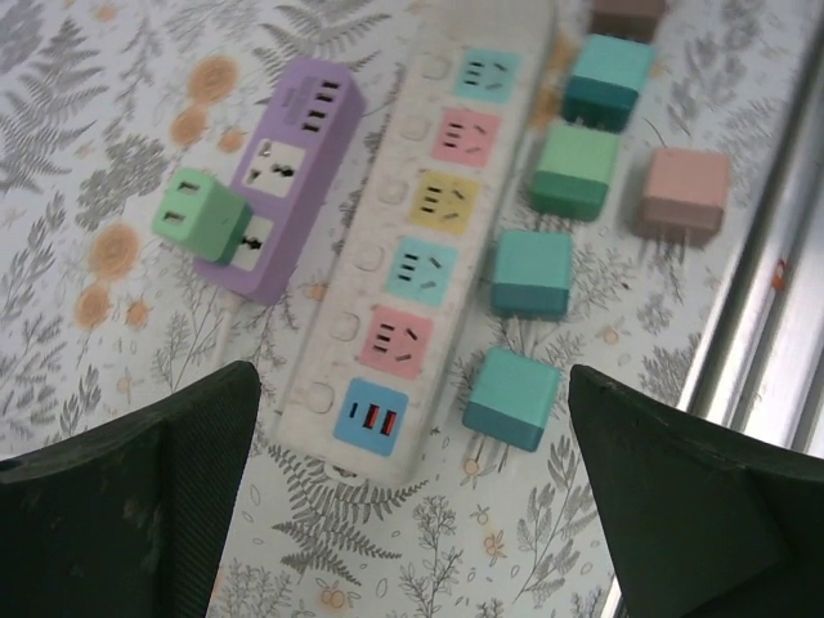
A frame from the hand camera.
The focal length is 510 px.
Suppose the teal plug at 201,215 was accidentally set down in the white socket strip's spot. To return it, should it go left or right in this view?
left
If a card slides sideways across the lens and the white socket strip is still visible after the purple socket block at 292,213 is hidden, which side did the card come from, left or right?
left
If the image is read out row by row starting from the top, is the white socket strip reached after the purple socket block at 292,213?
no
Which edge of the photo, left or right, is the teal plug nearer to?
left
